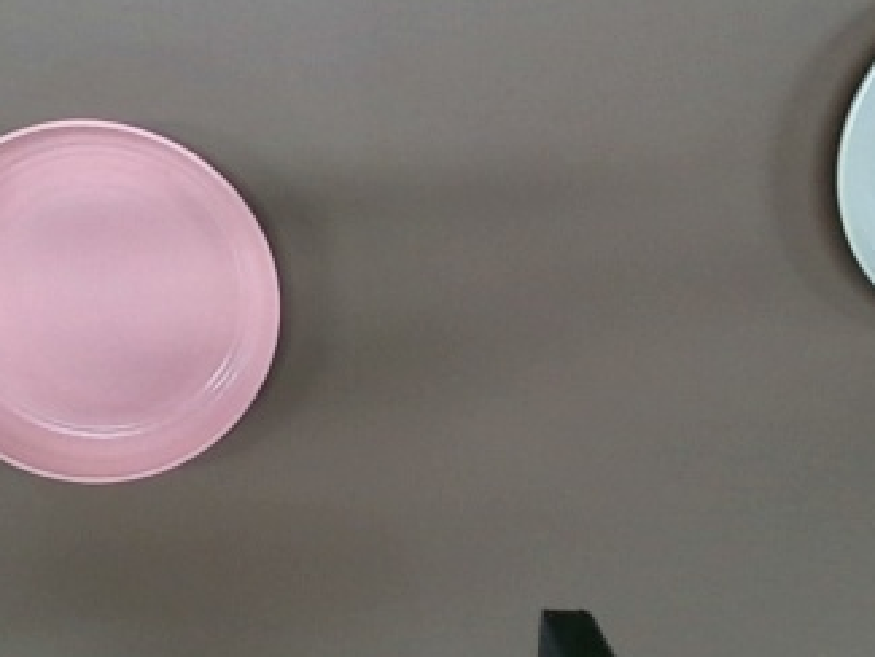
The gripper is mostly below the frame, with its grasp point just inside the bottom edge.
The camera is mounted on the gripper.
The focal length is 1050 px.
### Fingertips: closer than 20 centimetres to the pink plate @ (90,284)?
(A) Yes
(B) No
B

